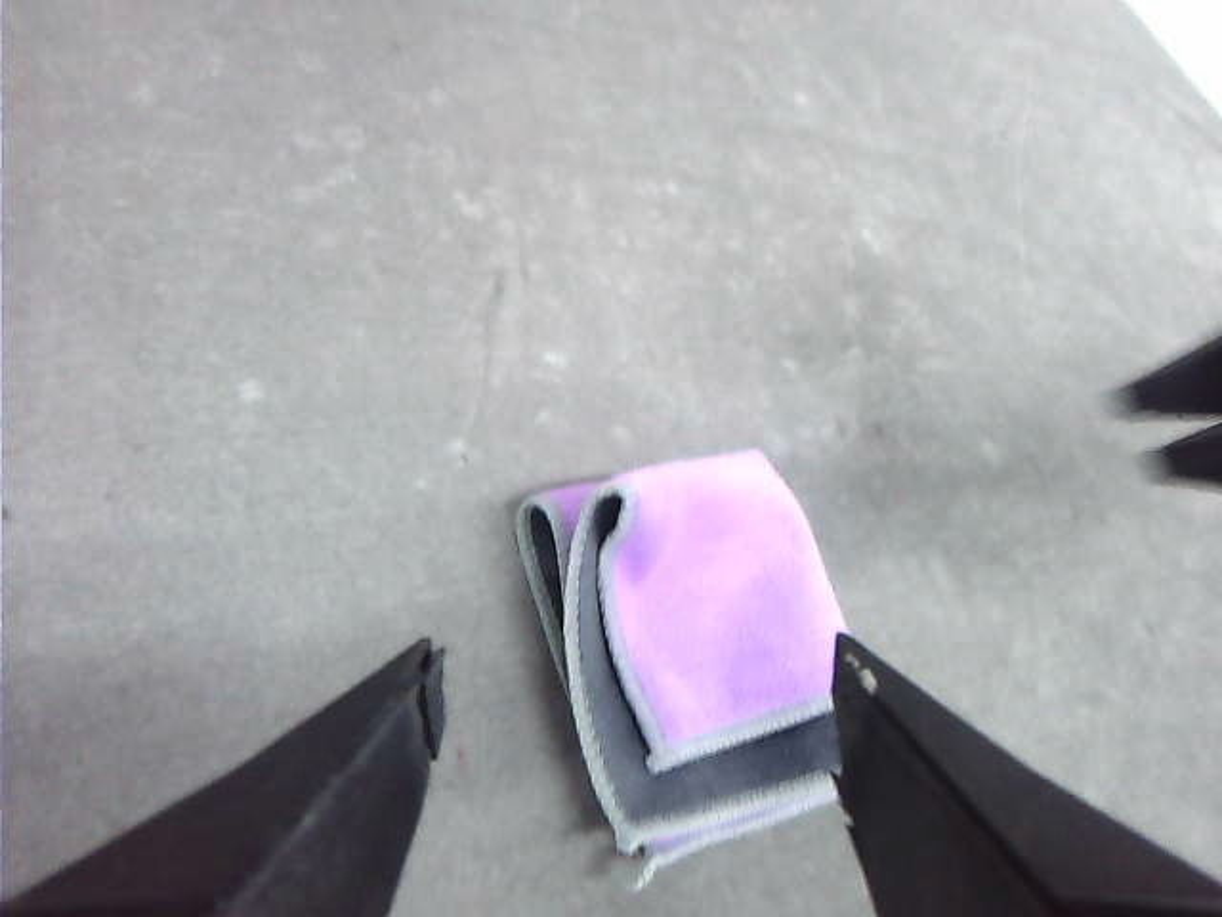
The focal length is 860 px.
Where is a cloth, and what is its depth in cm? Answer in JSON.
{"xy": [690, 612], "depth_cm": 33.1}
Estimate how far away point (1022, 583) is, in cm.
43.0
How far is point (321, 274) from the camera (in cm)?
36.3
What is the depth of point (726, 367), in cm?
42.6
